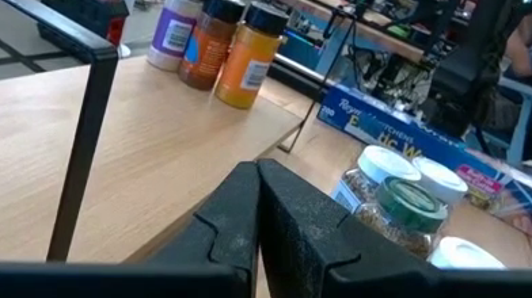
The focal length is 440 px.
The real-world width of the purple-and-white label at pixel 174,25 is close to 0.038 m.
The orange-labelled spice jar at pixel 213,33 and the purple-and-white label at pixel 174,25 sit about 0.048 m from each other.
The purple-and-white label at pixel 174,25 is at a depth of 0.489 m.
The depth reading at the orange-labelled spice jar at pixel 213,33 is 0.472 m.
